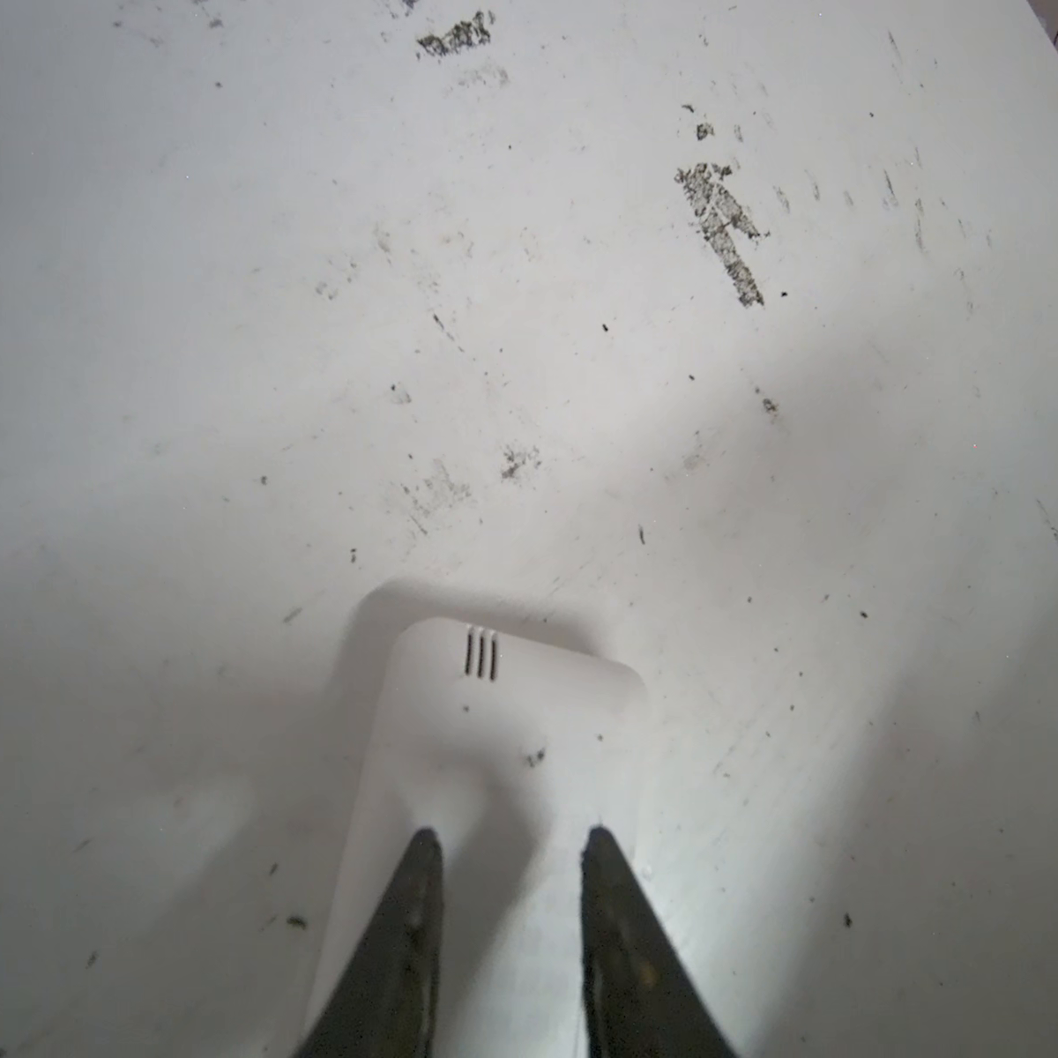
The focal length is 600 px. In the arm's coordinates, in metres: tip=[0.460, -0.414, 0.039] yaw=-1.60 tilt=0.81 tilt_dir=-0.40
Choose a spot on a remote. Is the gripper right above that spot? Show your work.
Remote: pixel (516, 704)
Spot straight below the gripper: (485, 848)
Offset right in the picture: about 0.005 m
Offset up in the picture: about 0.022 m
Picture right, in the arm's axes = (cos(yaw), sin(yaw)) = (cos(-1.60), sin(-1.60)) = (-0.029, -1.000)
Picture up, in the arm's axes = (-sin(yaw), cos(yaw)) = (1.000, -0.029)
Move = offset right * picture right + offset up * picture up = 0.005 * (-0.029, -1.000) + 0.022 * (1.000, -0.029) = (0.022, -0.006) m
Goal = tip + move = (0.460, -0.414) + (0.022, -0.006) = (0.482, -0.420) m
Length of the move = sqrt(0.022^2 + (-0.006)^2) = 0.023 m
Lined up (within 0.02 m)? 0.023 >= 0.02, so no
